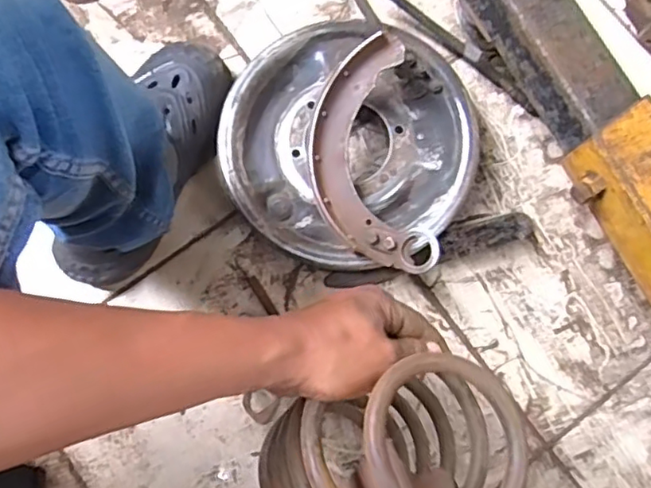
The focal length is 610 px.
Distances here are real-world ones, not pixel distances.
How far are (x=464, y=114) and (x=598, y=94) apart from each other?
5.55 inches

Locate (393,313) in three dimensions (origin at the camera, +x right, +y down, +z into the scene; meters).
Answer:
(0.044, 0.045, 0.398)

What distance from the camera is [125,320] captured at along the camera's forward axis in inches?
12.05

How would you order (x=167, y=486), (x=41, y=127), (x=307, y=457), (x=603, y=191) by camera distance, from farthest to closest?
1. (x=167, y=486)
2. (x=603, y=191)
3. (x=307, y=457)
4. (x=41, y=127)

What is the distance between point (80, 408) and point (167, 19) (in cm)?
56.5

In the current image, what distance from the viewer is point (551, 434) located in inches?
25.39

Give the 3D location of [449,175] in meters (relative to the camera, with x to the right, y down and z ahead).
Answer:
(0.131, -0.073, 0.646)

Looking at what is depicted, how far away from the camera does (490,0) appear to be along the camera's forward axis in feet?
1.926

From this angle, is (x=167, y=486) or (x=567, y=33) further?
(x=167, y=486)

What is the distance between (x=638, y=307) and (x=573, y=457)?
0.585 feet

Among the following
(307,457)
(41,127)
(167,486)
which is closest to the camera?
(41,127)

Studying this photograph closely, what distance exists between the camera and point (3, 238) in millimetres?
300

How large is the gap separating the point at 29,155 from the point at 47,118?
0.070ft

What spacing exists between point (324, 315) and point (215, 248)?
0.322 meters

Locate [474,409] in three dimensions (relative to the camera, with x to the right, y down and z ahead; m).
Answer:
(0.103, 0.115, 0.423)

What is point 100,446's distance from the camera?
62.2 cm

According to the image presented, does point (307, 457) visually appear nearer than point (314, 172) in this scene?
Yes

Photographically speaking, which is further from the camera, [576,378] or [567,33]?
[576,378]

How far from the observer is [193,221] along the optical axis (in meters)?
0.674

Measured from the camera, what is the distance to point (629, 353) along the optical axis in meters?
0.664

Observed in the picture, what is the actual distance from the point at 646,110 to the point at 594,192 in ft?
0.274

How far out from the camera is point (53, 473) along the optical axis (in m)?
0.615

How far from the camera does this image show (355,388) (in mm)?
369
